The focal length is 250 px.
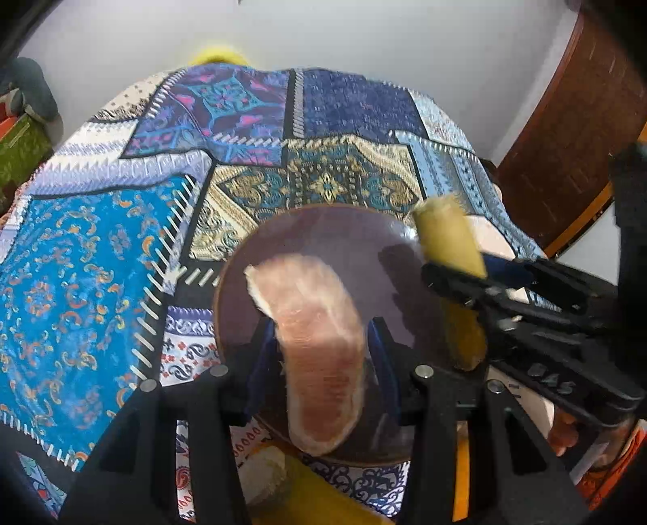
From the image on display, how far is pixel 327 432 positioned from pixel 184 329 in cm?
10.1

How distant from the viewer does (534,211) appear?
1.313 meters

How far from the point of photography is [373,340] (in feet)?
0.346

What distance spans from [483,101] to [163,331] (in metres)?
1.887

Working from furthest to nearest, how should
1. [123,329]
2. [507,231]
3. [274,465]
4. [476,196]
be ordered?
[476,196]
[507,231]
[123,329]
[274,465]

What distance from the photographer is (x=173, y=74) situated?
24.7 centimetres

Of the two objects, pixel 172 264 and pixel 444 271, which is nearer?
pixel 444 271

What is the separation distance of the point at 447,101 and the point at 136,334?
1668 millimetres

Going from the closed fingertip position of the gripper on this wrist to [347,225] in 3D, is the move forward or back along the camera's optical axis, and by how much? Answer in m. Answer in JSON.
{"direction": "forward", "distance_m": 0.069}

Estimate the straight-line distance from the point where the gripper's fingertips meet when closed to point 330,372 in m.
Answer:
0.036

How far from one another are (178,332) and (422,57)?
1.443 m

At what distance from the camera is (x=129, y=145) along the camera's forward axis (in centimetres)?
19.3

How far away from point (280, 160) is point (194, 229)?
0.408 feet

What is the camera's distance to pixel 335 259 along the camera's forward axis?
0.181 m

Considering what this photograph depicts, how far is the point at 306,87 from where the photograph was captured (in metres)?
0.330

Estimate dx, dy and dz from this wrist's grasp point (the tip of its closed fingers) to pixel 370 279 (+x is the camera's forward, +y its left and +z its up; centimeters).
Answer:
(4.9, -3.4, 2.1)

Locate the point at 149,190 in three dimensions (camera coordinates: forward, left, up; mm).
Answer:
(180, 160, 64)

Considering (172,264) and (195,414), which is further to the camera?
(172,264)

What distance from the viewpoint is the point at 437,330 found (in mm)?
159

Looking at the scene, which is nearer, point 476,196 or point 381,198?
point 381,198

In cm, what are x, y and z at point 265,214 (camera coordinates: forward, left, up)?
(21.0, 5.2, 4.0)

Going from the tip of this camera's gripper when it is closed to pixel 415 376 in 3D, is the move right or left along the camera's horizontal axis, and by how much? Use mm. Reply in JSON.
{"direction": "right", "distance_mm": 30}

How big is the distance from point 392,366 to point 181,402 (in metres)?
0.073

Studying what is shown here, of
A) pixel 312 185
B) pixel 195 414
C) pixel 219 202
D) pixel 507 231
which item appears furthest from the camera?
pixel 507 231

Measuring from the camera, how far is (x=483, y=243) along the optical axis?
23.3 centimetres

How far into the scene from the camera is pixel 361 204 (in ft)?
0.779

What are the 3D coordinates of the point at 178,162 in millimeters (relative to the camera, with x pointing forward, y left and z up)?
(198, 141, 95)
